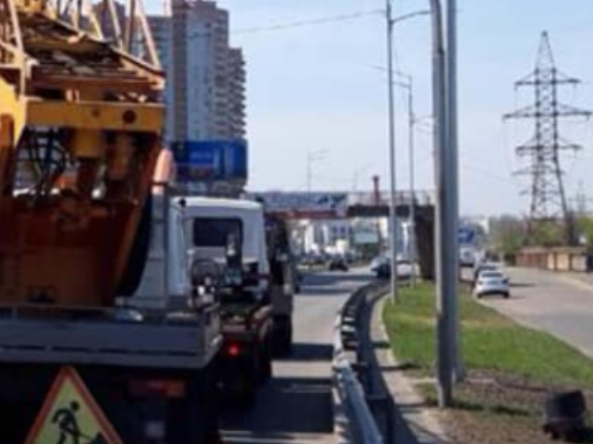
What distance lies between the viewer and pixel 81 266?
39.8ft

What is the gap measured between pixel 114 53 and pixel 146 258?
1560 mm

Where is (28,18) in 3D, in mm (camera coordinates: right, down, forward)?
(-2066, -1576, 12713)

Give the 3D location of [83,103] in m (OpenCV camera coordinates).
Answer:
(-1.44, -0.81, 11.13)

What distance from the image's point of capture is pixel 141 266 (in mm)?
12426

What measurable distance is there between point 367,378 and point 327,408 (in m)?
1.85

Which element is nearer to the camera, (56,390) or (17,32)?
(56,390)

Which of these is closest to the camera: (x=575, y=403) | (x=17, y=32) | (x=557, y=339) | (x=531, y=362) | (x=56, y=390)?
(x=56, y=390)

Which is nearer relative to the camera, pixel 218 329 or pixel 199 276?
pixel 218 329

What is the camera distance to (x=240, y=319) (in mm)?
19688

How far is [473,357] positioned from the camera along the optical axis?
1144 inches

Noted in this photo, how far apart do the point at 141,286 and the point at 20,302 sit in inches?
81.5

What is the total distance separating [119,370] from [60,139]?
222cm

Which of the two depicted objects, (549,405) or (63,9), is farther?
(549,405)

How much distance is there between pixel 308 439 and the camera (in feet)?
57.3

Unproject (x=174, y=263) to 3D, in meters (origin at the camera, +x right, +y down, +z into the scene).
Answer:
(-1.13, 0.38, 15.38)

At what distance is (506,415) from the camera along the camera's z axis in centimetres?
1926

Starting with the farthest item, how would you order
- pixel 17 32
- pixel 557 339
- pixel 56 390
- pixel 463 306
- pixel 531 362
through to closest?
pixel 463 306 > pixel 557 339 > pixel 531 362 > pixel 17 32 > pixel 56 390

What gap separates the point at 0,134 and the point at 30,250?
41.3 inches

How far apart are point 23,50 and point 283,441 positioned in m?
6.93

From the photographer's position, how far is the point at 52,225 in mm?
11837

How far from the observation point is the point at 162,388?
985cm

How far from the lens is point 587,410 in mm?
18832
